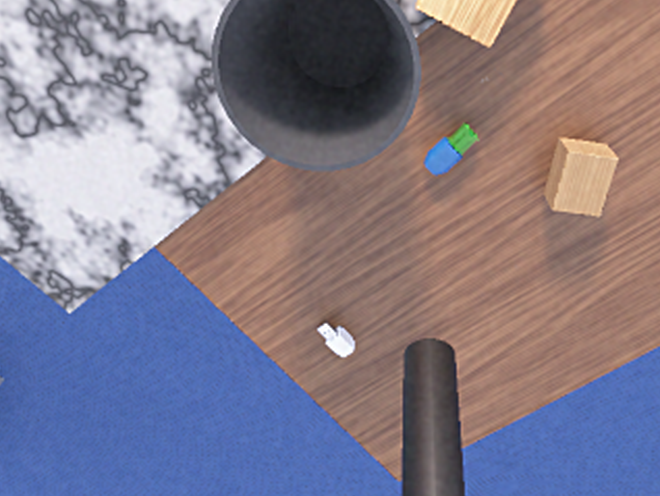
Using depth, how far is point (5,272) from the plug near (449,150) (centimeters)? 146.7
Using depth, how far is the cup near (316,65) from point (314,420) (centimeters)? 144.7
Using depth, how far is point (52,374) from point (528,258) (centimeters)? 158.3
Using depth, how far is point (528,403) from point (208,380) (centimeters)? 129.7
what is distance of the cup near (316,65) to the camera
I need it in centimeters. 35.9
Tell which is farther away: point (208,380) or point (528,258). point (208,380)
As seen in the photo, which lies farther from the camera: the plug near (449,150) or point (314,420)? point (314,420)
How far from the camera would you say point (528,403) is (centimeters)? 47.1
